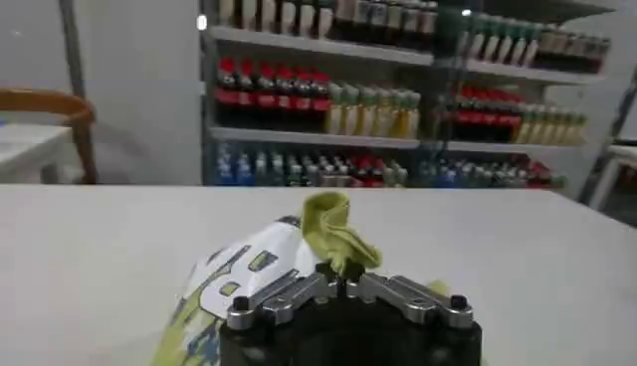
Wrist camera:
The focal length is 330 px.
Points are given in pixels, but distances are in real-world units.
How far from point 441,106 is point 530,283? 1.0 m
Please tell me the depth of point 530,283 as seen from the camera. 0.4 m
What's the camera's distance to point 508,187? 1.7 m
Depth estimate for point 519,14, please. 1.6 m
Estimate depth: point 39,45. 1.5 m
